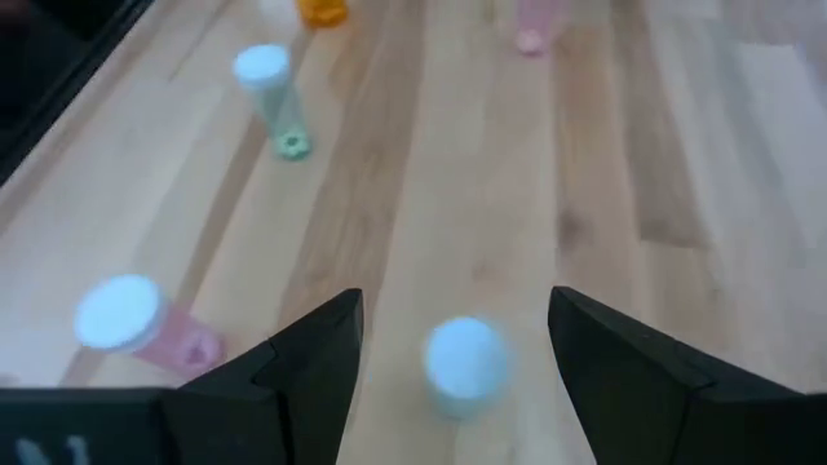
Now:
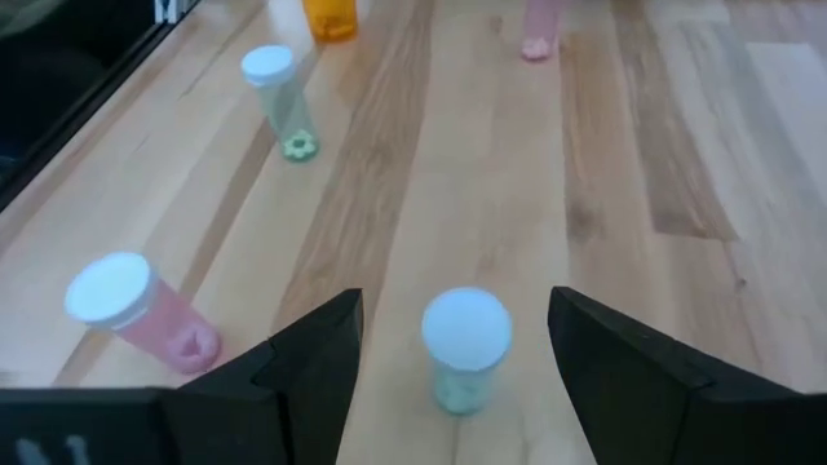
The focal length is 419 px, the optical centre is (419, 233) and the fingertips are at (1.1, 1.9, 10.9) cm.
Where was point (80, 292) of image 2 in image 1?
[89, 318]
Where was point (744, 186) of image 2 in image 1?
[724, 195]
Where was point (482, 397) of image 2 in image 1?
[478, 402]
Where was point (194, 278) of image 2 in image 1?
[191, 284]
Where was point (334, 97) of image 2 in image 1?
[325, 89]
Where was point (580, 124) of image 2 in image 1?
[571, 126]
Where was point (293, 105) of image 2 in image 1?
[284, 99]
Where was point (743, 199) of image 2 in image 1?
[722, 208]
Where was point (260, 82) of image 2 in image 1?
[252, 85]
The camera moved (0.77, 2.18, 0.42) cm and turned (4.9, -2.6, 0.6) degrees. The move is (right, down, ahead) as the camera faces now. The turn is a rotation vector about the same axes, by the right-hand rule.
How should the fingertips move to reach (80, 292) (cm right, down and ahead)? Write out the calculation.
Match in image 1: (89, 318)
Lens distortion: small
Corrected for the turn = (89, 318) rotated by (-4.9, 2.6, -0.6) degrees = (113, 356)
Disparity in y = 356 - 292 = 64 px
Pixels from centre = 356 - 233 = 123 px
Depth = (focal length * move down - pixels from centre * move ahead) / disparity = (419 * 2.18 - 123 * 0.42) / 64 = (913.42 - 51.66) / 64 = 861.76 / 64 = 13.5 cm
Right of the camera: about -11.1 cm
Down from the camera: about 1.9 cm
From the fingertips = (right, down, depth) - fingertips = (-11.1, 1.9, 13.5) - (1.1, 1.9, 10.9) = (-12.2, 0.0, 2.6) cm
Would closing now pinch that exact spot? no
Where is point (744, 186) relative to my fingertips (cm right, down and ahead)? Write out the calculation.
Match in image 1: (724, 195)
Lens distortion: small
Corrected for the turn = (724, 195) rotated by (-4.9, 2.6, -0.6) degrees = (752, 227)
Disparity in y = 227 - 186 = 41 px
Pixels from centre = 227 - 233 = -6 px
Depth = (focal length * move down - pixels from centre * move ahead) / disparity = (419 * 2.18 - (-6) * 0.42) / 41 = (913.42 - (-2.52)) / 41 = 915.94 / 41 = 22.3 cm
Right of the camera: about 17.6 cm
Down from the camera: about -2.5 cm
From the fingertips = (right, down, depth) - fingertips = (17.6, -2.5, 22.3) - (1.1, 1.9, 10.9) = (16.5, -4.4, 11.4) cm
Would closing now pinch that exact spot? no
